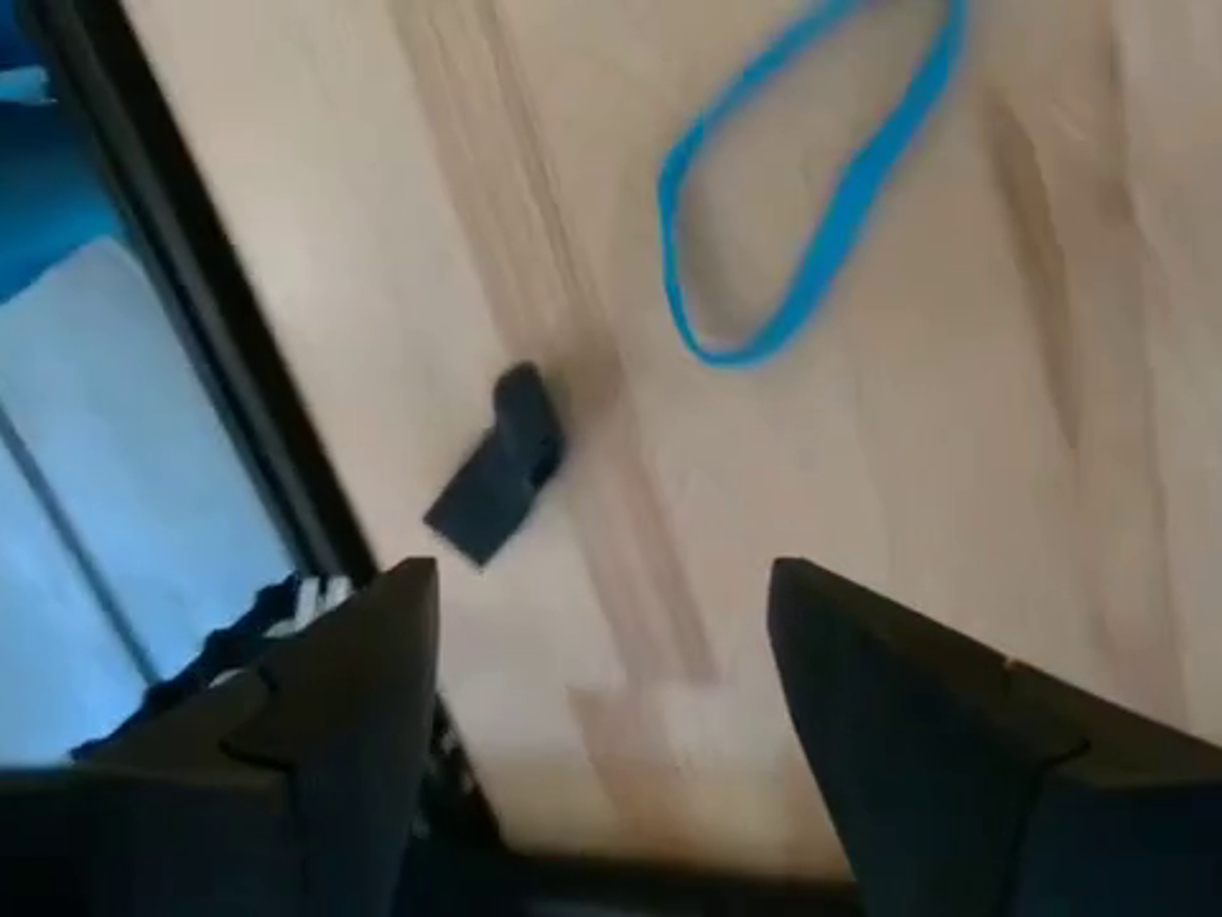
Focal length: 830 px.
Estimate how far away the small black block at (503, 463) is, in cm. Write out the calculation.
True size ≈ 1.9 cm
Opposite edges: (475, 448), (545, 486)
Apparent size = √((545 − 475)² + (486 − 448)²) = 80 px
Distance = focal length × true size ÷ apparent size = 830 × 1.9 ÷ 80 = 19.7 cm
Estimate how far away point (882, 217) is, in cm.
14.5
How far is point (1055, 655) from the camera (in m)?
0.167
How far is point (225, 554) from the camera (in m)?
1.171
